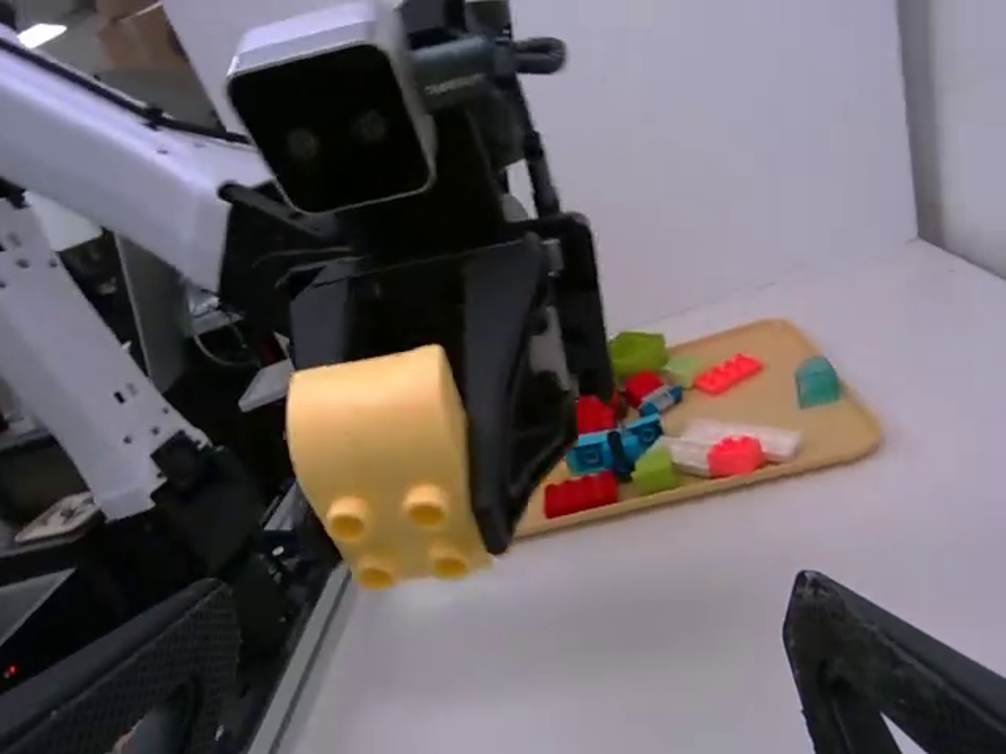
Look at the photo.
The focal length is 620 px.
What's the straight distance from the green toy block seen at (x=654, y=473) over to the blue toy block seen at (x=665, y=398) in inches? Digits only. 5.4
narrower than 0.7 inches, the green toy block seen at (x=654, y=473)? nope
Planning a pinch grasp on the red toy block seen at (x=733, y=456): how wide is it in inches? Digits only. 1.7
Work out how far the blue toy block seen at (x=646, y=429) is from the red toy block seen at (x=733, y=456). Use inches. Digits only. 3.4
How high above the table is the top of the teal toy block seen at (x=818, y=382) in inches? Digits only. 1.4
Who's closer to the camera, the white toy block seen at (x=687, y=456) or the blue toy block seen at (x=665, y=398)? white toy block
